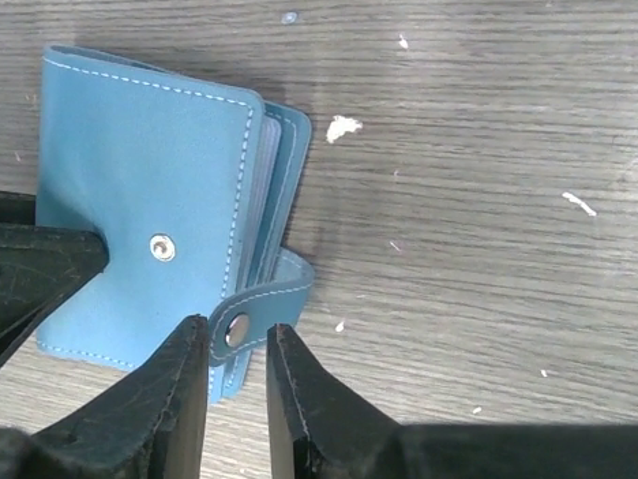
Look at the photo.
Question: How long is a straight line from the fingertips to the card holder @ (173, 154) in cm? Round it. Tell me briefly.
Answer: Roughly 5cm.

